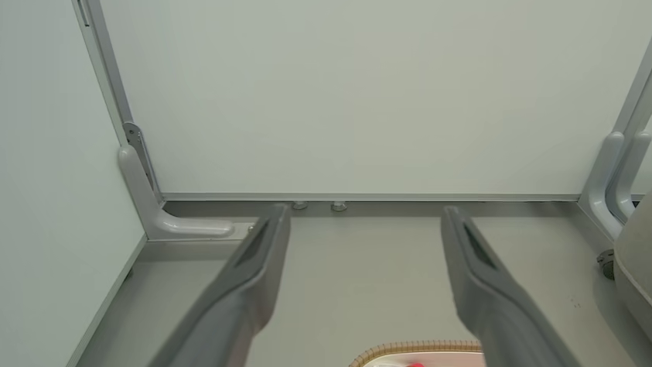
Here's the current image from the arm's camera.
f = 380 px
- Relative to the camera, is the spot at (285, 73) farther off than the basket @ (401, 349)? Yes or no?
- Yes.
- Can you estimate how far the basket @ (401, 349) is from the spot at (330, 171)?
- Approximately 432 mm.
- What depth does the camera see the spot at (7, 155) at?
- Approximately 409 mm.
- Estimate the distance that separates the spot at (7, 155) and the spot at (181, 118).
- Approximately 342 mm.
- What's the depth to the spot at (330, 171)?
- Approximately 794 mm.
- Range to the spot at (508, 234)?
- Approximately 819 mm.
